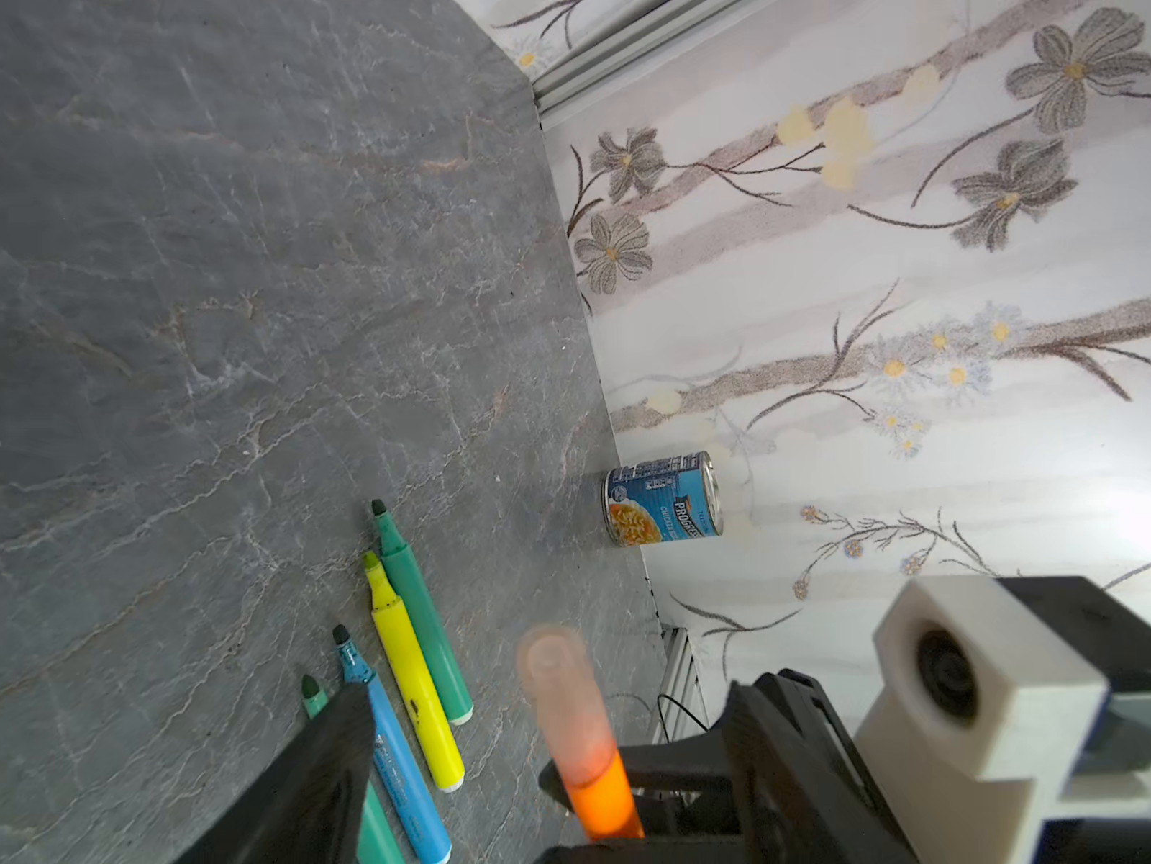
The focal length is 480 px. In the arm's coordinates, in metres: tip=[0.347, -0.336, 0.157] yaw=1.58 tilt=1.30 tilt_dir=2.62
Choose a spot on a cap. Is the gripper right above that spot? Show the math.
Cap: at (555, 687)
Where the gripper would land: (149, 715)
Error right in the picture: about 0.008 m
Error up in the picture: about 0.003 m
Picture right, in the arm's axes = (cos(yaw), sin(yaw)) = (cos(1.58), sin(1.58)) = (-0.009, 1.000)
Picture up, in the arm's axes = (-sin(yaw), cos(yaw)) = (-1.000, -0.009)
Move = error right * picture right + error up * picture up = 0.008 * (-0.009, 1.000) + 0.003 * (-1.000, -0.009) = (-0.003, 0.008) m
New position = tip + move = (0.347, -0.336) + (-0.003, 0.008) = (0.344, -0.328) m
Length of the move = sqrt((-0.003)^2 + 0.008^2) = 0.009 m
Lined up (within 0.02 m)? 0.009 < 0.02, so yes
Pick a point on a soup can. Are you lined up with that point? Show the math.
Soup can: at (665, 497)
Where the gripper would land: (149, 715)
Error right in the picture: about 0.367 m
Error up in the picture: about 0.182 m
Picture right, in the arm's axes = (cos(yaw), sin(yaw)) = (cos(1.58), sin(1.58)) = (-0.009, 1.000)
Picture up, in the arm's axes = (-sin(yaw), cos(yaw)) = (-1.000, -0.009)
Move = error right * picture right + error up * picture up = 0.367 * (-0.009, 1.000) + 0.182 * (-1.000, -0.009) = (-0.185, 0.365) m
New position = tip + move = (0.347, -0.336) + (-0.185, 0.365) = (0.162, 0.029) m
Length of the move = sqrt((-0.185)^2 + 0.365^2) = 0.409 m
Lined up (within 0.02 m)? 0.409 >= 0.02, so no
